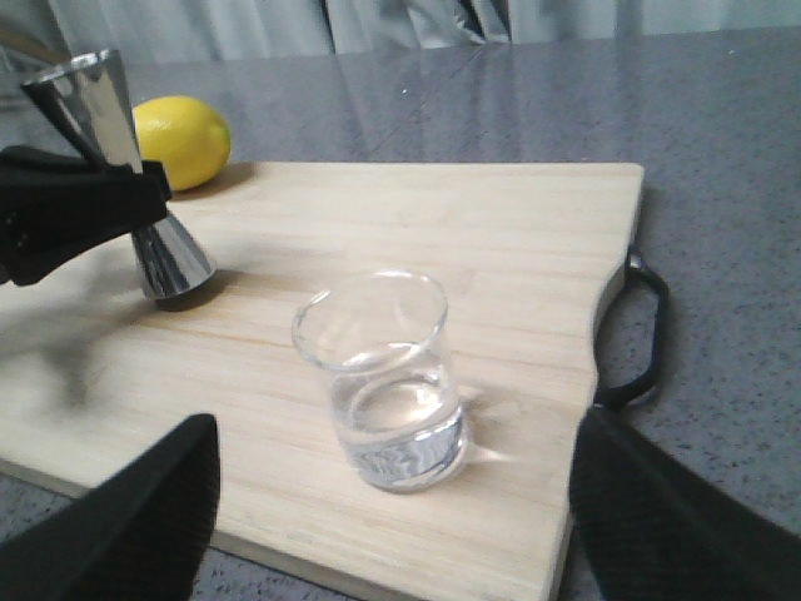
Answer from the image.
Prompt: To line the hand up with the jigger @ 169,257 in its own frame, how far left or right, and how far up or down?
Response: Left 4.6 in; down 1.0 in

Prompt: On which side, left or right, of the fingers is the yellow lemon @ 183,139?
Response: Left

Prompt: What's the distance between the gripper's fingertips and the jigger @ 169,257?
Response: 9.2 in

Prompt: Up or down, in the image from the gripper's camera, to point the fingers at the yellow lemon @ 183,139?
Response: Up

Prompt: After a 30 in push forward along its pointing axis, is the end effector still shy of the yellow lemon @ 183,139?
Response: No

